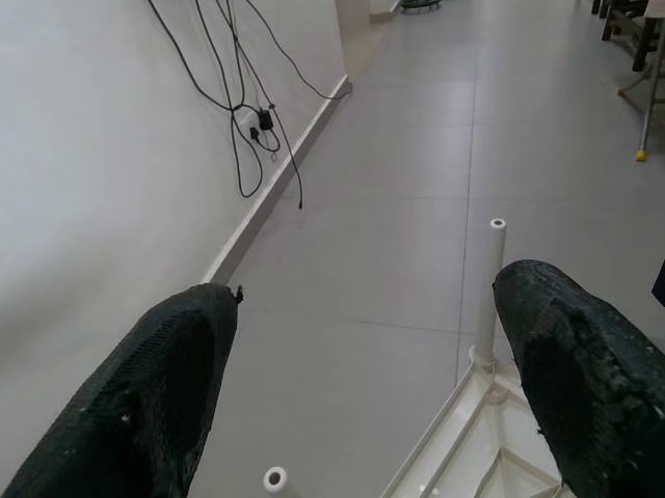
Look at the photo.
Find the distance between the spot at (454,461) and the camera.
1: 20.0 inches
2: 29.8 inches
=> 2
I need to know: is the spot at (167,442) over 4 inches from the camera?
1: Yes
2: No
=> 2
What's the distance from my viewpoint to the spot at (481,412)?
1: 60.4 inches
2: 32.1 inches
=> 2
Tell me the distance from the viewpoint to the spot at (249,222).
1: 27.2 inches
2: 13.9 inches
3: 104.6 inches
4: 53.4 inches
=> 4
